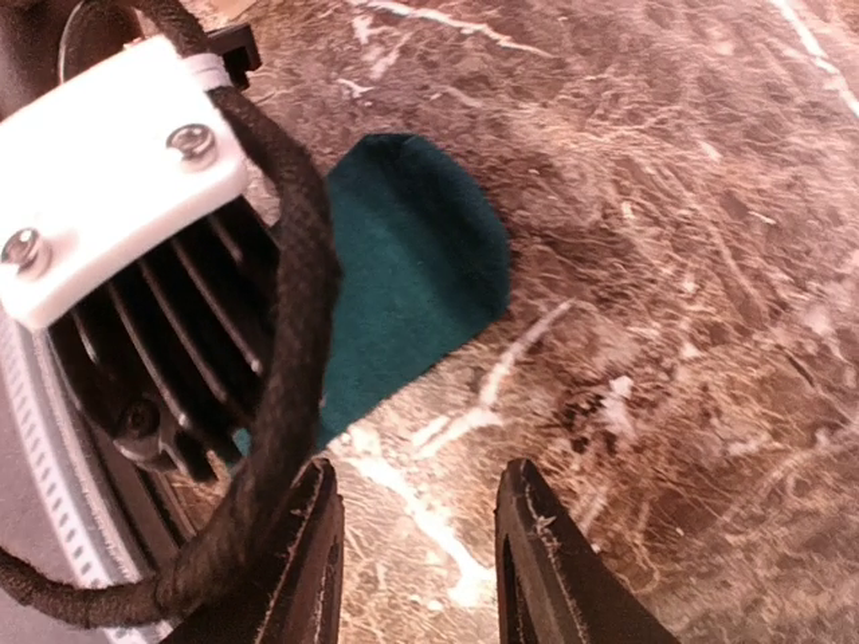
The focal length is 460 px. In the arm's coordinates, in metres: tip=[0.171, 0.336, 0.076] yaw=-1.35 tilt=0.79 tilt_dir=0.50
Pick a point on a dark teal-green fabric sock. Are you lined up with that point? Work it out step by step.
Dark teal-green fabric sock: pixel (419, 234)
Where the gripper would land if it went straight down: (478, 444)
Offset right in the image ≈ -0.019 m
Offset up in the image ≈ 0.071 m
Image right, in the arm's axes = (cos(yaw), sin(yaw)) = (cos(-1.35), sin(-1.35)) = (0.219, -0.976)
Image up, in the arm's axes = (-sin(yaw), cos(yaw)) = (0.976, 0.219)
Move = offset right · image right + offset up · image up = -0.019 · (0.219, -0.976) + 0.071 · (0.976, 0.219) = (0.065, 0.034) m
Target = tip + move = (0.171, 0.336) + (0.065, 0.034) = (0.236, 0.370) m
Length of the move = √(0.065² + 0.034²) = 0.073 m
Lined up (within 0.02 m)? 0.073 ≥ 0.02, so no
